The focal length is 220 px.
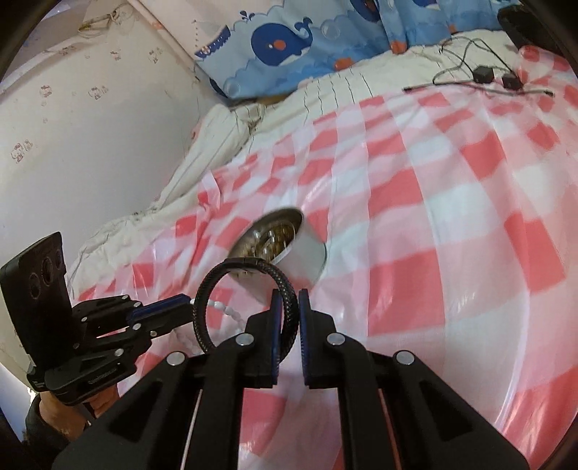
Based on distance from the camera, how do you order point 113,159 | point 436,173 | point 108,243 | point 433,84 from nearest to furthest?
point 436,173
point 433,84
point 108,243
point 113,159

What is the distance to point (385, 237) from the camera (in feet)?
0.560

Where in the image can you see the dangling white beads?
(228, 311)

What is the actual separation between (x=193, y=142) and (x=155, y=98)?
1.943 ft

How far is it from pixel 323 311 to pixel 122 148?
1144 mm

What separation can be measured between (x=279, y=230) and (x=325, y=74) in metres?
0.850

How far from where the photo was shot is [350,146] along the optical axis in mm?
321

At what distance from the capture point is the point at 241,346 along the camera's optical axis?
0.240 ft

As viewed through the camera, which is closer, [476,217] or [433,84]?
[476,217]

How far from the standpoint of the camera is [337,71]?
2.334 ft

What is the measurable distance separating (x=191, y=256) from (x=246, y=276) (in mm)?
202

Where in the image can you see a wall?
(72, 109)

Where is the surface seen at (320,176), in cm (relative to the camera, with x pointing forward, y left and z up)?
(30.9, -4.3, 9.5)

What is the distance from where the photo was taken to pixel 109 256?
0.500 meters

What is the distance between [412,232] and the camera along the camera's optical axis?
0.507 feet

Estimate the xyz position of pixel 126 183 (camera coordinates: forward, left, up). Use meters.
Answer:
(0.782, 0.746, 0.268)

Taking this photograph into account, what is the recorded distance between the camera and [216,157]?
0.701m

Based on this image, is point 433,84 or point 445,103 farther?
point 433,84

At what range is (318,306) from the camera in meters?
0.176

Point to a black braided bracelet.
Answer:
(231, 275)

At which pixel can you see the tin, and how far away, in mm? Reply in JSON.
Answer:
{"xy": [289, 246], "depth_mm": 188}
